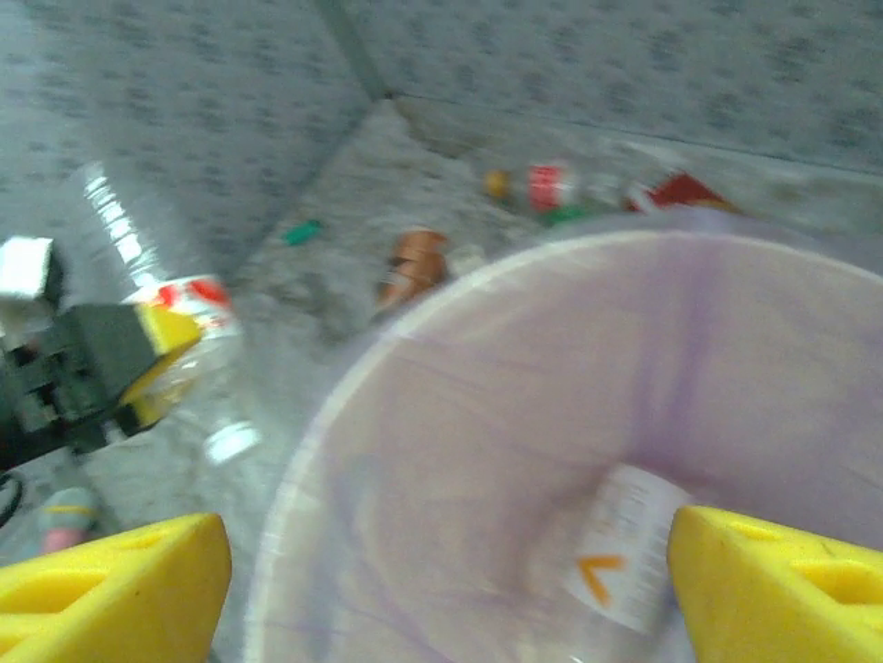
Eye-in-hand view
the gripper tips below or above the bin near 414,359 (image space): below
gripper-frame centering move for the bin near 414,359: left 0.01 m and down 0.04 m
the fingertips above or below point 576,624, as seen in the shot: above
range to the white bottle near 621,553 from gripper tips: 0.32 m
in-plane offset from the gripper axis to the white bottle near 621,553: right 0.12 m and down 0.22 m
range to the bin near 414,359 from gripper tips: 0.14 m
